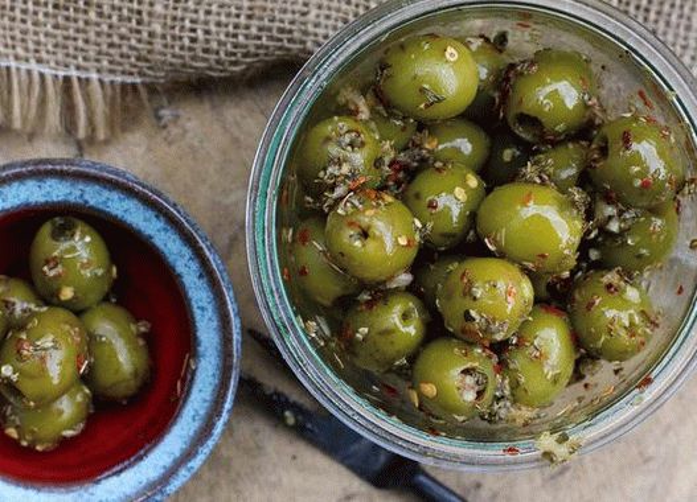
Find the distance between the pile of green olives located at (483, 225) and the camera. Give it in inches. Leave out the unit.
15.9
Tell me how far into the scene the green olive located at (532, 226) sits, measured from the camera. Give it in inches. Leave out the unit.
15.6
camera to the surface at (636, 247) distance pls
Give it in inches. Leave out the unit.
16.4
